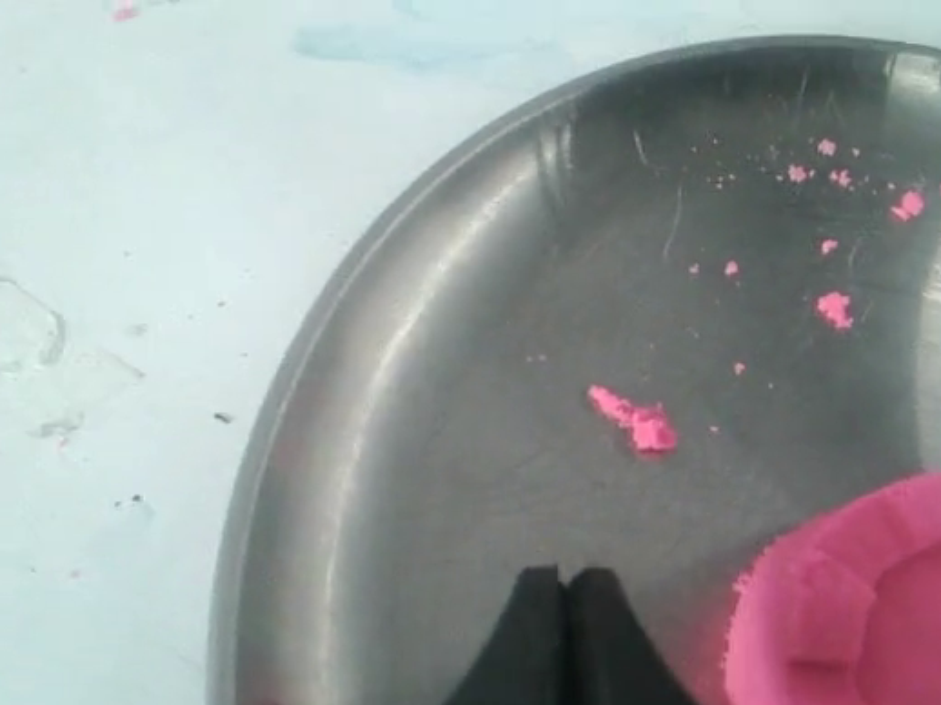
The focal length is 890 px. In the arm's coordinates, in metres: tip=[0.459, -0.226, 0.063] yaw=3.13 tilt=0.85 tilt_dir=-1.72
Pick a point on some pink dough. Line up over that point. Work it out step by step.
Pink dough: pixel (649, 426)
Where the gripper would land: (529, 686)
Offset right in the picture ≈ 0.022 m
Offset up in the picture ≈ 0.050 m
Picture right, in the arm's axes = (cos(yaw), sin(yaw)) = (cos(3.13), sin(3.13)) = (-1.000, 0.012)
Picture up, in the arm's axes = (-sin(yaw), cos(yaw)) = (-0.012, -1.000)
Move = offset right · picture right + offset up · picture up = 0.022 · (-1.000, 0.012) + 0.050 · (-0.012, -1.000) = (-0.023, -0.050) m
Target = tip + move = (0.459, -0.226) + (-0.023, -0.050) = (0.436, -0.276) m
Length of the move = √((-0.023)² + (-0.050)²) = 0.055 m
Lined up already (within 0.02 m)? 0.055 ≥ 0.02, so no
